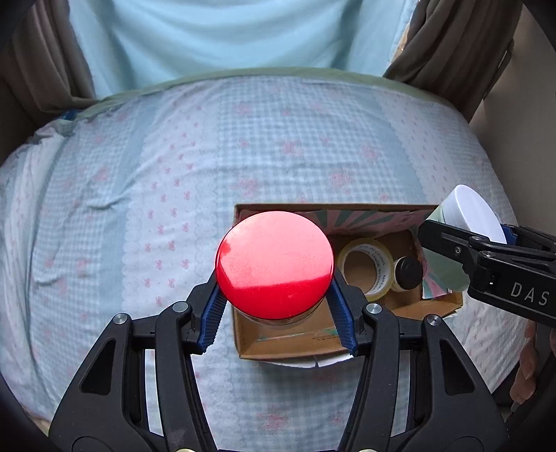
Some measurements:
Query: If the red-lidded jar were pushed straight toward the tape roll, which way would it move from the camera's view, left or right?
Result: right
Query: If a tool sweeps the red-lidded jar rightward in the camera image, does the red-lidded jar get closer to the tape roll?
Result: yes
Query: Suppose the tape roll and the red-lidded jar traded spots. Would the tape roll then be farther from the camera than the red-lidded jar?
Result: no
